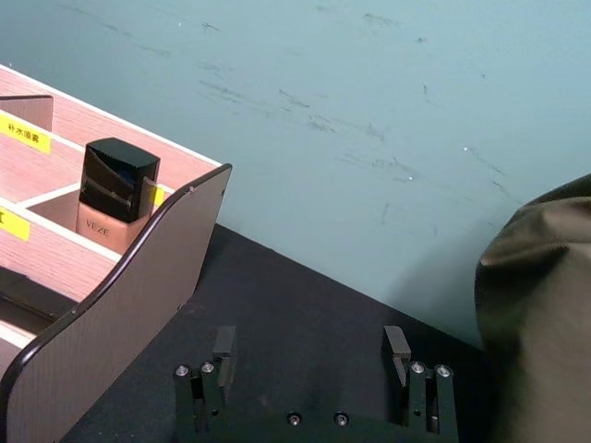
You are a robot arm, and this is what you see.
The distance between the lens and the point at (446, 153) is 38.8 cm.
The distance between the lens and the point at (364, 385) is 32.3 cm.
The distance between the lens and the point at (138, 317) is 23.9 cm.
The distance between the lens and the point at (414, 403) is 12.2 cm.
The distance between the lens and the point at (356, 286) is 47.4 cm.
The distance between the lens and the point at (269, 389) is 28.5 cm.
